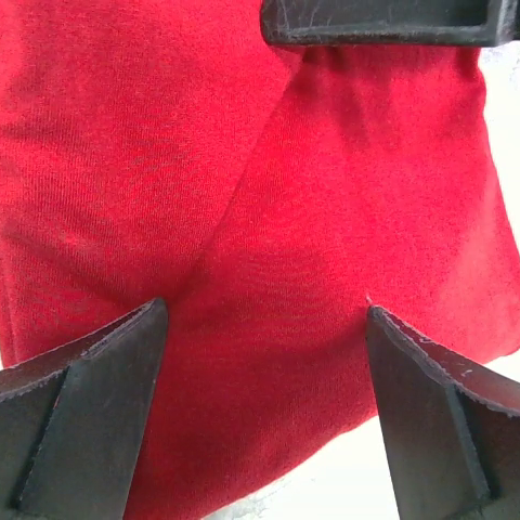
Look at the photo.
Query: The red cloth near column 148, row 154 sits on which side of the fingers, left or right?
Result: Left, I think.
